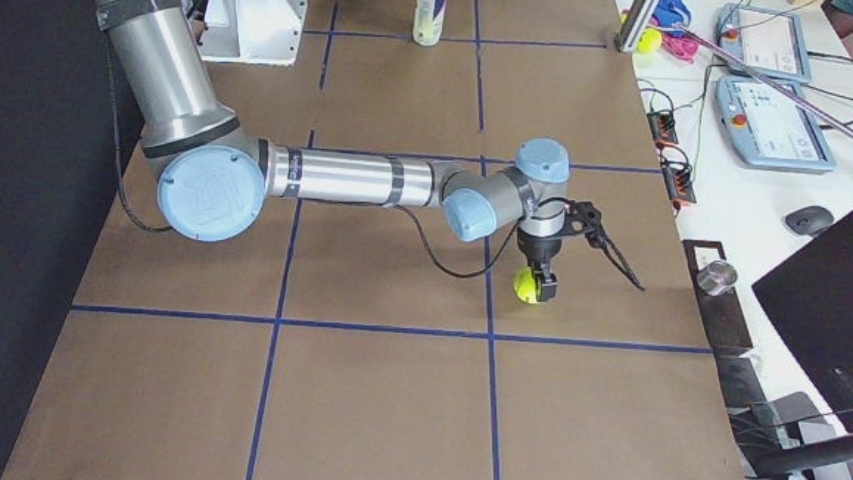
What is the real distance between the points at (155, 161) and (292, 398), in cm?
53.3
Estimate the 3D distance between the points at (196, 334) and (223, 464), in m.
0.228
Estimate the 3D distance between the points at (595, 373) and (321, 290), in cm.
52.2
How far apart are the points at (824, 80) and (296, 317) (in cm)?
158.6
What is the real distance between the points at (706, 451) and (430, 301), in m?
0.512
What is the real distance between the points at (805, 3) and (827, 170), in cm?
67.6
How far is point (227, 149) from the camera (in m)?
0.608
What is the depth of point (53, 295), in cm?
114.4
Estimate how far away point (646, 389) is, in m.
0.955
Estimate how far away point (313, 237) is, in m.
1.127
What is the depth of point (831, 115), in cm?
143.2
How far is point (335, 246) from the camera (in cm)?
111.4
